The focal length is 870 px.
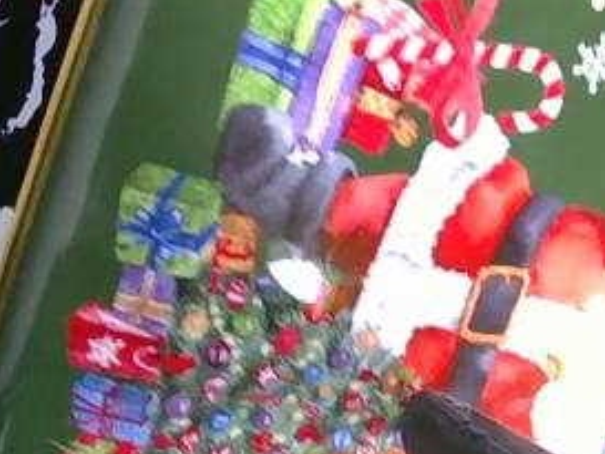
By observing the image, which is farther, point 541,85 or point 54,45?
point 54,45

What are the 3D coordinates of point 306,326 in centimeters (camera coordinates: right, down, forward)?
(0.0, 1.7, 14.4)

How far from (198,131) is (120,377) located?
0.132ft

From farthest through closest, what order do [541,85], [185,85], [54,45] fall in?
1. [54,45]
2. [541,85]
3. [185,85]

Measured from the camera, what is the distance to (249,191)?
13.4cm

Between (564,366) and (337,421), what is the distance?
0.150 feet

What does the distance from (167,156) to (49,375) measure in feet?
0.12

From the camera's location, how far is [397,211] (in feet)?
0.48

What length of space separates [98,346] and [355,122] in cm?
5.3

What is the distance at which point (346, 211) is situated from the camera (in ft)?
0.47

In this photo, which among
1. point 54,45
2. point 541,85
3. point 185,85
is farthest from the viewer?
point 54,45

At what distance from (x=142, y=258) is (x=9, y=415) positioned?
0.105ft

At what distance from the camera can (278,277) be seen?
5.50 inches

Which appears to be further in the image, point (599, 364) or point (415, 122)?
point (599, 364)

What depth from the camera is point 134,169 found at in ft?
0.41

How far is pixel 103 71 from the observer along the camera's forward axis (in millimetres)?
122

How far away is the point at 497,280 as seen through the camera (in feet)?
0.51

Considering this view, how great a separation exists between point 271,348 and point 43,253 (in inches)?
1.62

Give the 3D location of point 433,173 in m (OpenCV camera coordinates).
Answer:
(0.021, -0.008, 0.148)

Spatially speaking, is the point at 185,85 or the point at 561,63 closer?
the point at 185,85

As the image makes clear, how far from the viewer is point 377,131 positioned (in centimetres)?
14.1

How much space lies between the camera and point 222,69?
5.06 inches

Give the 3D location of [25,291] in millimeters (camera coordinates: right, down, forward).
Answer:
(-41, 9, 125)
